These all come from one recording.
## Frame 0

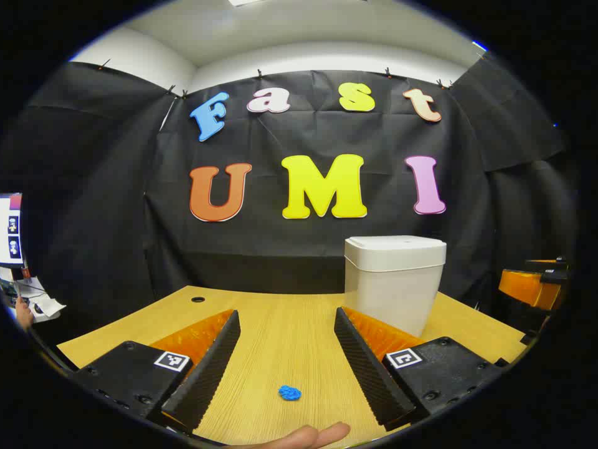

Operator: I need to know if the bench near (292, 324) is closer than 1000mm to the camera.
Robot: Yes.
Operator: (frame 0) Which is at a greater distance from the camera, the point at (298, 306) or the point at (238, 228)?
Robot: point at (238, 228)
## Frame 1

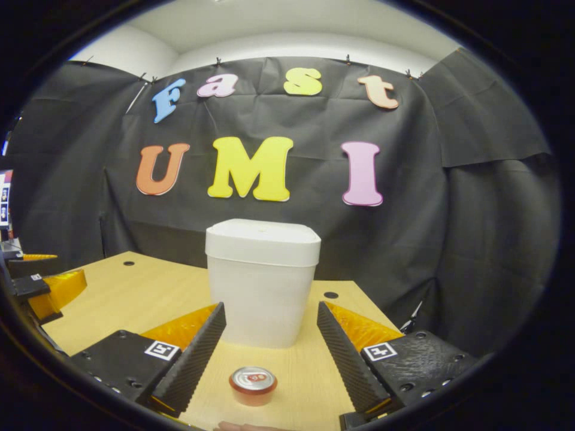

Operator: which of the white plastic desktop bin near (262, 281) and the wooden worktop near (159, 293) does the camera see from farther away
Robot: wooden worktop
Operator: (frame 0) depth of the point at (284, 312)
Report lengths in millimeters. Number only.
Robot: 549
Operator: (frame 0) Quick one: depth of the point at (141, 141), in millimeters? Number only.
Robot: 625
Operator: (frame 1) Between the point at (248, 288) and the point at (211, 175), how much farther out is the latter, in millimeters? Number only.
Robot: 457
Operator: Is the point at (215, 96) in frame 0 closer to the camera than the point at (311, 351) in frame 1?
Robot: No.
